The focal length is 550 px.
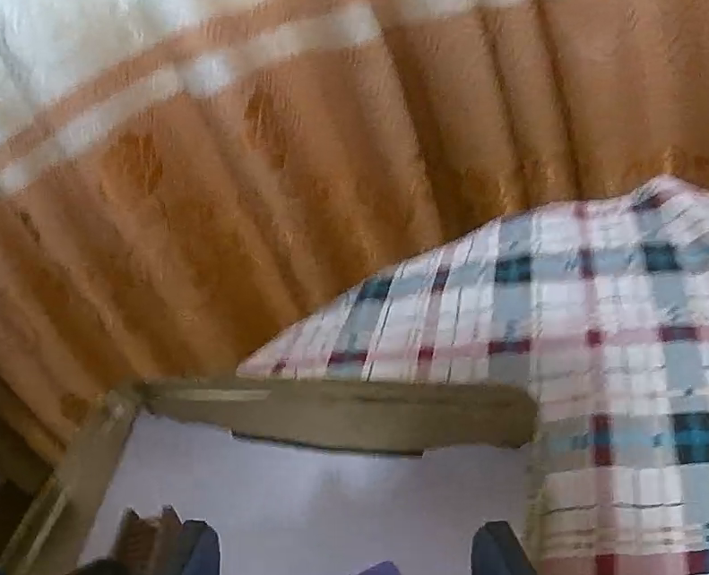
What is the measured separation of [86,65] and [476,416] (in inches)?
21.54

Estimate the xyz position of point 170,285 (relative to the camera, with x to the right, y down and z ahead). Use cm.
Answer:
(-22.2, -0.7, 64.6)

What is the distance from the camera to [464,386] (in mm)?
183

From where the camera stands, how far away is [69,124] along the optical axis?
0.525 m

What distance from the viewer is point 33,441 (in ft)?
3.277

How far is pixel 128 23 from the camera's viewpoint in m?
0.525

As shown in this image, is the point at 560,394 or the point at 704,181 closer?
the point at 560,394

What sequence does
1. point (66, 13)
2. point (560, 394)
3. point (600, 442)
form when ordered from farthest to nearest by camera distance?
point (66, 13) → point (560, 394) → point (600, 442)

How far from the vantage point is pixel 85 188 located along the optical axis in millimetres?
563

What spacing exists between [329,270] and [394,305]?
0.296 m

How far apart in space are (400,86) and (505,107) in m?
0.091

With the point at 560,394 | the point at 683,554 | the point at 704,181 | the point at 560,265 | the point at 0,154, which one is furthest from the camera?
the point at 0,154

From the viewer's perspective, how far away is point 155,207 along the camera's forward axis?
0.608 m

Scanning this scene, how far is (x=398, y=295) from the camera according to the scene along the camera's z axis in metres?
0.305

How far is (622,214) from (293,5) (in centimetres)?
33.7

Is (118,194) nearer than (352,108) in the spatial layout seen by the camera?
No

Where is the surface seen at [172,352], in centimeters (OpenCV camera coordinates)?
(-26.7, 9.0, 77.6)

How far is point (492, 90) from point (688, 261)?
24.7cm

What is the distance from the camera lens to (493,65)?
42.6 cm

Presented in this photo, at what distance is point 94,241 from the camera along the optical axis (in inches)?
26.33

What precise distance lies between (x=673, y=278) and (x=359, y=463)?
0.590ft

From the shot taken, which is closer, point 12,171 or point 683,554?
point 683,554

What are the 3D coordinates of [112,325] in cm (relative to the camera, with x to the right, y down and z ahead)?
(-33.9, 4.4, 72.2)
